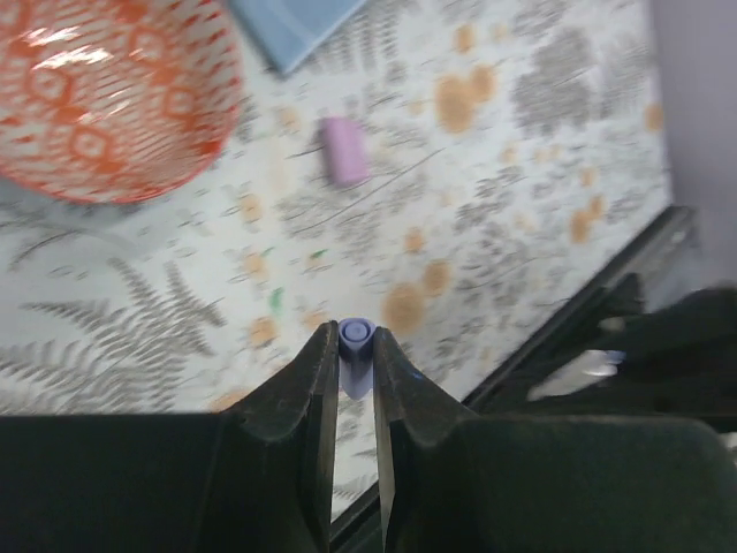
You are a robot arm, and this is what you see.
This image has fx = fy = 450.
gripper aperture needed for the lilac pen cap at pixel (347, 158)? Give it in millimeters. Best guess: 25 mm.
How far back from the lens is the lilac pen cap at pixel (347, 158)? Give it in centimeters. I'd say 28.9 cm.
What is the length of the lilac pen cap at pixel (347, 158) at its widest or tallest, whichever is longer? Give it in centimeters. I'd say 4.2 cm.
